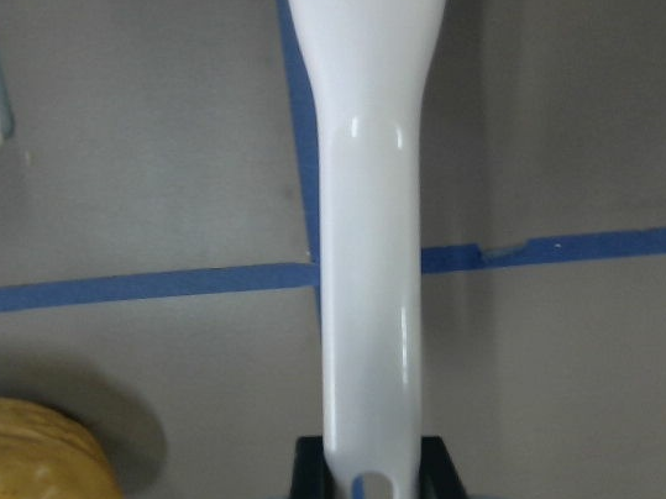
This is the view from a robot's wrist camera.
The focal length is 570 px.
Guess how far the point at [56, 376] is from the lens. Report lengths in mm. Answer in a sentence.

The estimated depth of the point at [56, 376] from the camera is 225 millimeters.

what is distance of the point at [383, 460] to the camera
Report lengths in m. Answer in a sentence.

The point at [383, 460] appears at a camera distance of 0.123 meters.

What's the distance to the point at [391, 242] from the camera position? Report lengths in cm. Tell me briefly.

The point at [391, 242] is at a depth of 11.8 centimeters.

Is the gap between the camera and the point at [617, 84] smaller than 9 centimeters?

No

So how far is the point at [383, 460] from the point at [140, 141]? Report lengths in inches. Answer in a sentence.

In the real scene, the point at [383, 460] and the point at [140, 141] are separated by 5.1 inches, point to point.

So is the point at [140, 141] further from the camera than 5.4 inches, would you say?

Yes

